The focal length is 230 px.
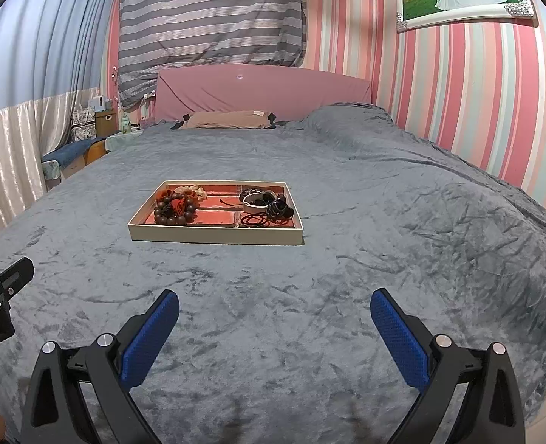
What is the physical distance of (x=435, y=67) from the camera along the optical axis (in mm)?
988

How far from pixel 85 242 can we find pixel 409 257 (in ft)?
2.168

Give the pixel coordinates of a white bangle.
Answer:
(249, 206)

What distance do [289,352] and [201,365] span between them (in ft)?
0.338

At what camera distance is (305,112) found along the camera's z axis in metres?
1.873

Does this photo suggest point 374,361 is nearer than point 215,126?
Yes

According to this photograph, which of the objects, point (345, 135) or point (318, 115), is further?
point (318, 115)

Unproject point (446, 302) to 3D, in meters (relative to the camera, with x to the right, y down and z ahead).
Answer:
(0.297, 0.136, 0.299)

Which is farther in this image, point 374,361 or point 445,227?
point 445,227

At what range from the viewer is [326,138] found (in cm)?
130.2

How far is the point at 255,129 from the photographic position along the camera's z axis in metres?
1.562

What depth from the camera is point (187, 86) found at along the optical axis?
172.6 centimetres

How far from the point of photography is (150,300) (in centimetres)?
28.0

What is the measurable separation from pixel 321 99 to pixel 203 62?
3.687ft

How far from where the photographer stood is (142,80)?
5.403 feet

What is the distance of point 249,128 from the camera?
161.1cm

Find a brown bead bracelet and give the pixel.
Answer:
(174,211)

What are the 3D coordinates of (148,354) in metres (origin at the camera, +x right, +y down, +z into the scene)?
(-0.049, 0.052, 0.072)

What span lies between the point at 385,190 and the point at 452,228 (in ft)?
0.787
